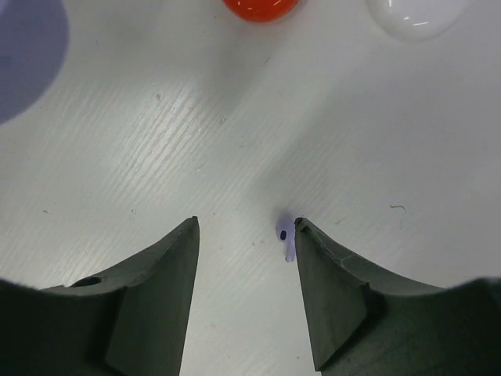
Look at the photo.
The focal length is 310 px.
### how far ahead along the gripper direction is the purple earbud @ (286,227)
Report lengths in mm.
approximately 29 mm

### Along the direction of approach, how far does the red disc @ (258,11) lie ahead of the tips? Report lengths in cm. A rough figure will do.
approximately 9 cm

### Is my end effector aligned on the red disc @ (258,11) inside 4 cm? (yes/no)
no

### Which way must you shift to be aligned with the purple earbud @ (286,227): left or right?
right

